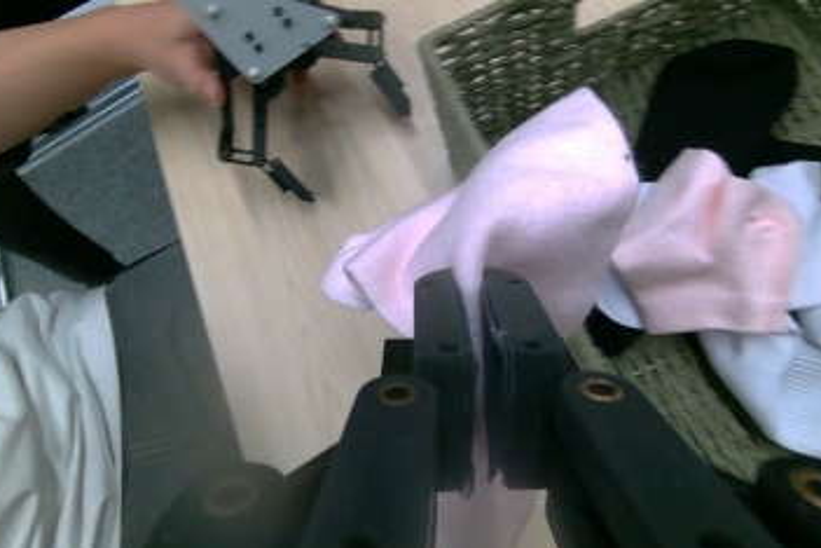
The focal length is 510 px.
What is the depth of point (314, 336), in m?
0.353
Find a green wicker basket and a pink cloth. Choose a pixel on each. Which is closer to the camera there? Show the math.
Green wicker basket: pixel (511, 57), depth: about 28.8 cm
Pink cloth: pixel (707, 251), depth: about 25.4 cm
Depths: 25.4 < 28.8
Closer: pink cloth
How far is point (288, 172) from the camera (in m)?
0.359
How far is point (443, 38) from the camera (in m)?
0.258
